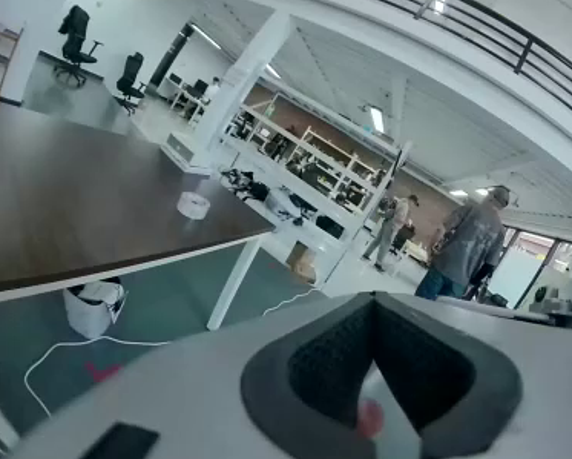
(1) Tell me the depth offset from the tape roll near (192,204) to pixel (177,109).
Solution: ~5.27 m
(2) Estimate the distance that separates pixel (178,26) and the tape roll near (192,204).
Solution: ~6.29 m
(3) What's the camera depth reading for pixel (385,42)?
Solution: ~1.77 m
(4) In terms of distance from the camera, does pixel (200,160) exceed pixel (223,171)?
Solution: No
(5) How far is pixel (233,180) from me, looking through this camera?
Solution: ~2.86 m
